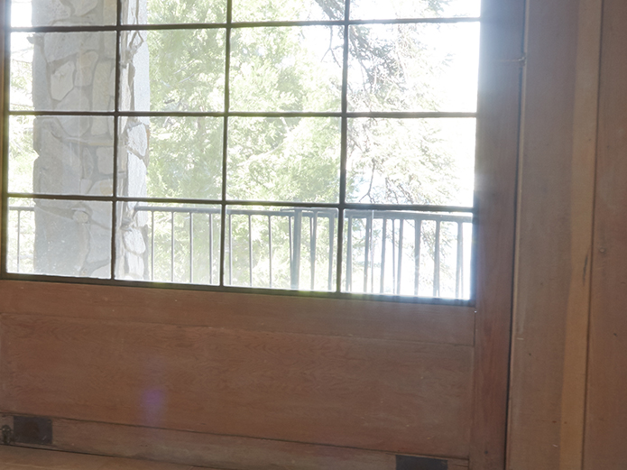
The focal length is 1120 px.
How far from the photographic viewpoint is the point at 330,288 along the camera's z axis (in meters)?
3.88

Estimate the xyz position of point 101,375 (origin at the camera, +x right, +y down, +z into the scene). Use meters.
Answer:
(-0.76, 0.51, 4.00)

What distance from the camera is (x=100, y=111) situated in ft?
13.0

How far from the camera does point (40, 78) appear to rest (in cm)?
400

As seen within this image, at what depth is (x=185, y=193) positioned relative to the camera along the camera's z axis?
3.95m

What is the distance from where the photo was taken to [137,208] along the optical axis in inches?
157

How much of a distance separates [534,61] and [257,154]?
0.93 m

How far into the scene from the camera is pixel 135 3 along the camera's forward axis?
3949 millimetres

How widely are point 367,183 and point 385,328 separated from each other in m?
0.48

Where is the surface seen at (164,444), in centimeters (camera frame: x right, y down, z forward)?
(-53, 74, 399)

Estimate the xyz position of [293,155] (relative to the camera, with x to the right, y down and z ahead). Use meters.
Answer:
(-0.07, -0.27, 3.88)

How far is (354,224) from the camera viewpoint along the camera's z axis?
3858 millimetres

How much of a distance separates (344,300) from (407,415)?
424mm

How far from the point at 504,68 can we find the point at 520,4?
0.67ft

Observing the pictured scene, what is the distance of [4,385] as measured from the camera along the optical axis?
4.07 metres

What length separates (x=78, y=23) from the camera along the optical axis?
13.1 ft

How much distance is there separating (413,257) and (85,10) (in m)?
1.44

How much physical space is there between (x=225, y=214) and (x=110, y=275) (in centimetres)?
48
